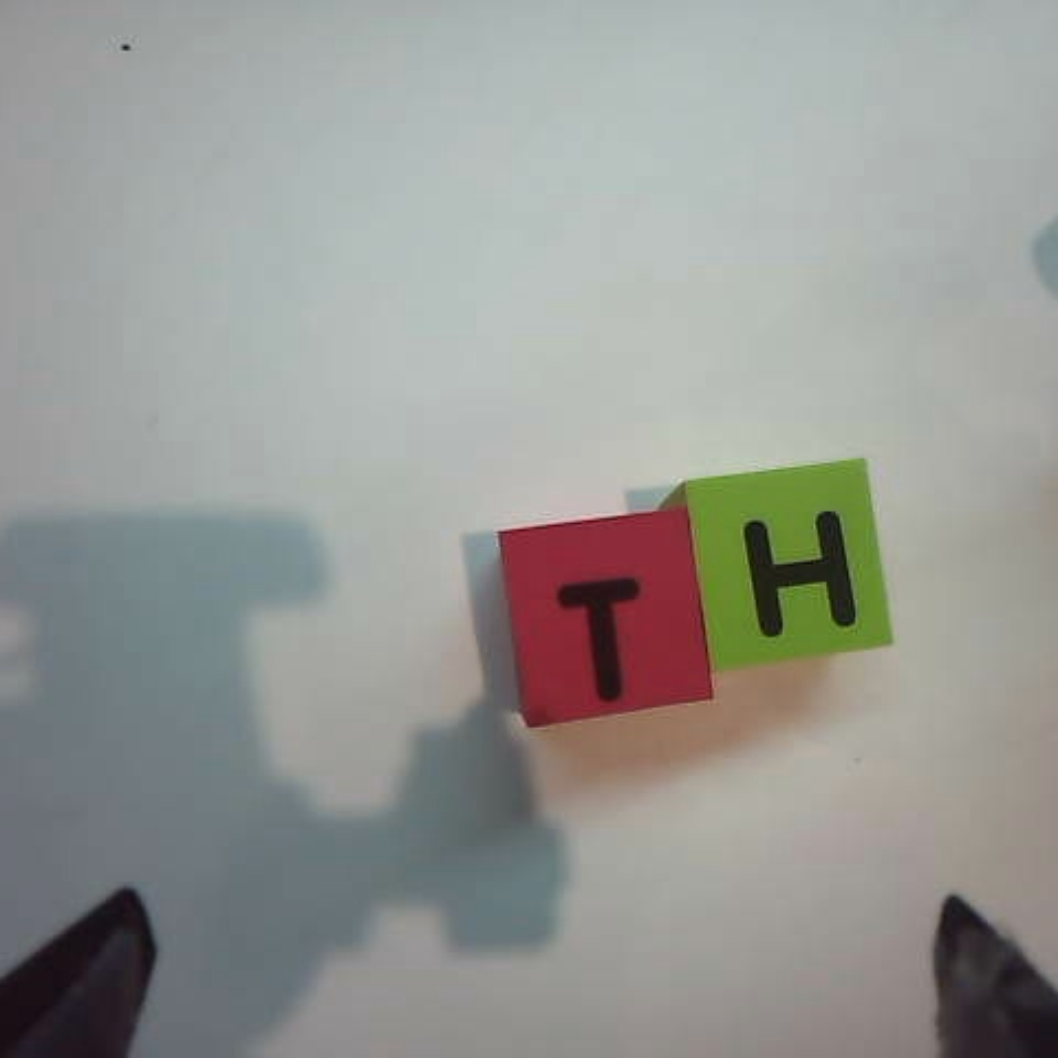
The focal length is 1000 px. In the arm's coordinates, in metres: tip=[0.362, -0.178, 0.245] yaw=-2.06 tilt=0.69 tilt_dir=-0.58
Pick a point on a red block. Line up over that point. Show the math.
Red block: pixel (607, 618)
Spot straight below the gripper: (550, 783)
Offset right in the picture ≈ 0.014 m
Offset up in the picture ≈ 0.045 m
Picture right, in the arm's axes = (cos(yaw), sin(yaw)) = (cos(-2.06), sin(-2.06)) = (-0.470, -0.883)
Picture up, in the arm's axes = (-sin(yaw), cos(yaw)) = (0.883, -0.470)
Move = offset right · picture right + offset up · picture up = 0.014 · (-0.470, -0.883) + 0.045 · (0.883, -0.470) = (0.033, -0.034) m
New position = tip + move = (0.362, -0.178) + (0.033, -0.034) = (0.395, -0.212) m
Length of the move = √(0.033² + (-0.034)²) = 0.047 m
Lined up before moving (within 0.02 m)? 0.047 ≥ 0.02, so no
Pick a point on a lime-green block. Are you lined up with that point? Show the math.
Lime-green block: pixel (787, 565)
Spot straight below the gripper: (550, 783)
Offset right in the picture ≈ 0.061 m
Offset up in the picture ≈ 0.061 m
Picture right, in the arm's axes = (cos(yaw), sin(yaw)) = (cos(-2.06), sin(-2.06)) = (-0.470, -0.883)
Picture up, in the arm's axes = (-sin(yaw), cos(yaw)) = (0.883, -0.470)
Move = offset right · picture right + offset up · picture up = 0.061 · (-0.470, -0.883) + 0.061 · (0.883, -0.470) = (0.025, -0.083) m
New position = tip + move = (0.362, -0.178) + (0.025, -0.083) = (0.387, -0.261) m
Length of the move = √(0.025² + (-0.083)²) = 0.087 m
Lined up (within 0.02 m)? 0.087 ≥ 0.02, so no
